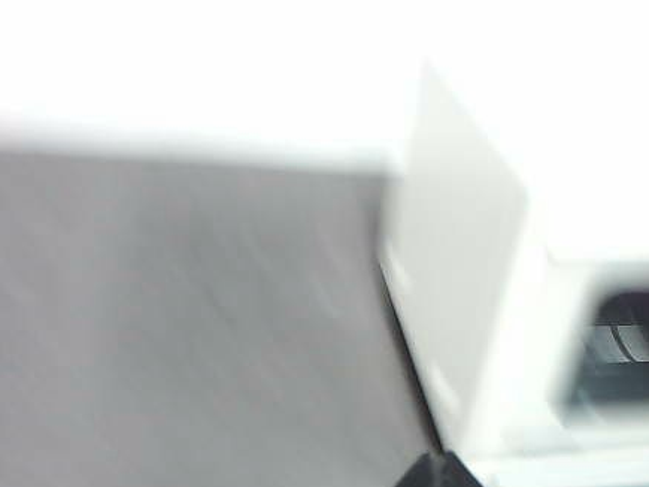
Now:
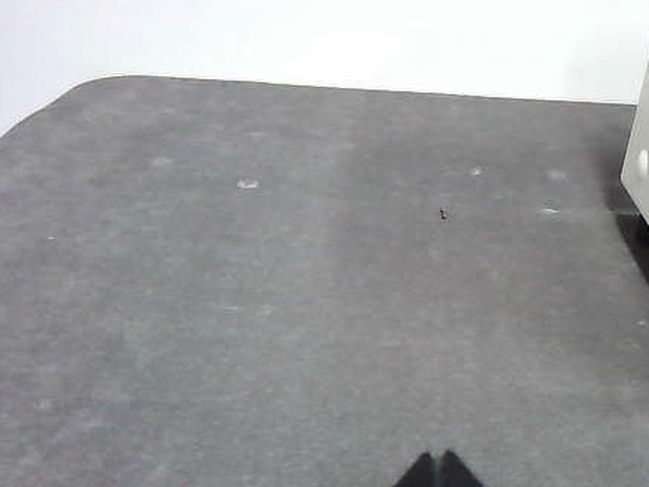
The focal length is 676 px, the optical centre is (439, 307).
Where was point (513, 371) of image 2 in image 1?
[275, 482]
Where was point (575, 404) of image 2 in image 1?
out of view
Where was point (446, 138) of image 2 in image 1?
[228, 212]
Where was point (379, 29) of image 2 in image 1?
[156, 97]
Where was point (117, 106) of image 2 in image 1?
out of view
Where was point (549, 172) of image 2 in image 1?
[326, 251]
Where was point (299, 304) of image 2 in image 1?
[67, 430]
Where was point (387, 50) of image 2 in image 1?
[165, 116]
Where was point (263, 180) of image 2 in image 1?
[30, 276]
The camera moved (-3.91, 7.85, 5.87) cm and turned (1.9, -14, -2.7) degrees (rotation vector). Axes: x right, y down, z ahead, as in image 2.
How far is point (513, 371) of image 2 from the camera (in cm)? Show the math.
Match in image 1: (275, 482)
Lens distortion: small
Without the rotation = (275, 482) rotated by (-1.9, 14, 2.7) degrees = (434, 497)
Disparity in y = 497 − 371 = 126 px
Pixels from centre = 497 − 307 = 190 px
Depth = (focal length × move down − pixels from centre × move ahead) / disparity = (676 × 7.85 − 190 × 5.87) / 126 = (5306.6 − 1115.3) / 126 = 4191.3 / 126 = 33.3 cm
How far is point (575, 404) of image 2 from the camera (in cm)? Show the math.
Match in image 1: out of view, so can't triangulate
Depth by eye ≈ 31.8 cm
